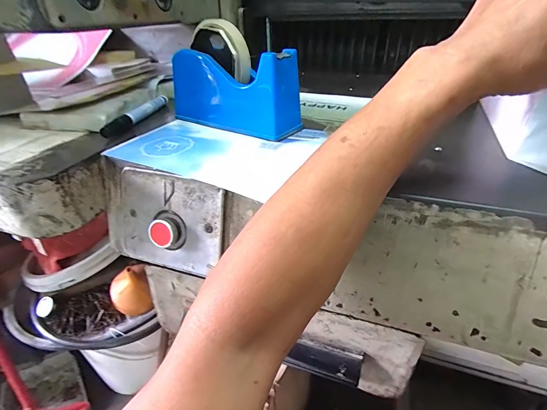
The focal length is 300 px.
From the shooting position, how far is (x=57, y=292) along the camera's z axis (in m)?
0.712

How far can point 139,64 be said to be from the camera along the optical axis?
0.618m

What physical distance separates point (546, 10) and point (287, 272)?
22.5 cm

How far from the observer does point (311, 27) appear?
2.661ft

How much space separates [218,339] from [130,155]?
0.729 ft

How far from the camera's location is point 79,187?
301mm

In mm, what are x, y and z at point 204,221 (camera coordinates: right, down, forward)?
(-66, 15, 286)

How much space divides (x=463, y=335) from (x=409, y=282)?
0.196 ft

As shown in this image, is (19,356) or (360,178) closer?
(360,178)

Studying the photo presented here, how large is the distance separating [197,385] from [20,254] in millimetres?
987

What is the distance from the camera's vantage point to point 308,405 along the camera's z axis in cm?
86.3

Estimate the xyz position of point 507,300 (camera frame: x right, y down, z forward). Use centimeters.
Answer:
(17.6, 7.2, 22.6)

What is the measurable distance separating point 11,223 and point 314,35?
80.7 cm

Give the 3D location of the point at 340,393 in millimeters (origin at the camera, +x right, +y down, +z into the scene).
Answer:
(197, 557, 889)

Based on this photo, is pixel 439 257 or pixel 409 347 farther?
pixel 409 347

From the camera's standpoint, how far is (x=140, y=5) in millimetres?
401

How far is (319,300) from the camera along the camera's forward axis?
0.661ft

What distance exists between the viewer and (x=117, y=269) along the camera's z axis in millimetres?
758

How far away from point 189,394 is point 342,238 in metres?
0.121

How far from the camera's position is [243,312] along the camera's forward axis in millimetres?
174

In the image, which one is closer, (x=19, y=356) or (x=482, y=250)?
(x=482, y=250)

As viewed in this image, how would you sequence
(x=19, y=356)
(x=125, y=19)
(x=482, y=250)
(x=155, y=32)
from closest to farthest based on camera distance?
(x=482, y=250)
(x=125, y=19)
(x=155, y=32)
(x=19, y=356)

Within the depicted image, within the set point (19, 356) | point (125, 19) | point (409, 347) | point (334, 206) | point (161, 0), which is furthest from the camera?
point (19, 356)
